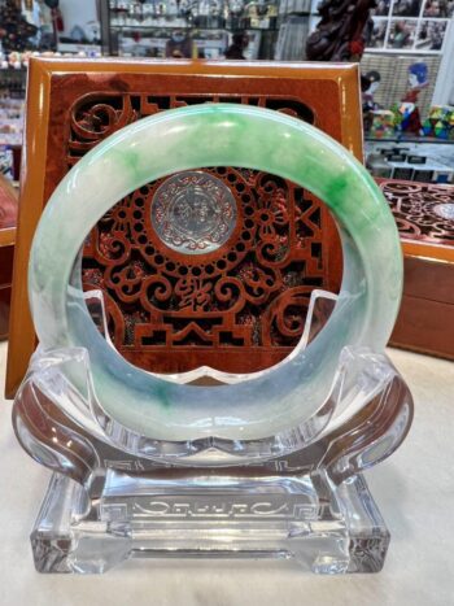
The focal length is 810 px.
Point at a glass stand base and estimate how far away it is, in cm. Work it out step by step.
Pixel: (210, 521)
Endpoints: (36, 521), (382, 521)
Size in pixels = 382 - 36 = 346 px
Physical size ≈ 7.1 cm
Distance from the camera = focal length × physical size / size in pixels = 810 × 7.1 / 346 = 16.6 cm
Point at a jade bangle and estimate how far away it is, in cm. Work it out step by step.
Pixel: (203, 151)
Endpoints: (29, 288), (400, 247)
Size in pixels = √((400 - 29)² + (288 - 247)²) = 373 px
Physical size ≈ 7.1 cm
Distance from the camera = focal length × physical size / size in pixels = 810 × 7.1 / 373 = 15.4 cm
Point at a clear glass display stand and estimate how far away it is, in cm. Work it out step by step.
Pixel: (212, 472)
Endpoints: (52, 476), (394, 449)
Size in pixels = √((394 - 52)² + (476 - 449)²) = 343 px
Physical size ≈ 7.0 cm
Distance from the camera = focal length × physical size / size in pixels = 810 × 7.0 / 343 = 16.5 cm
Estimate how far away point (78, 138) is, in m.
0.199
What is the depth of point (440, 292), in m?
0.228
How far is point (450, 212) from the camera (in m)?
0.249
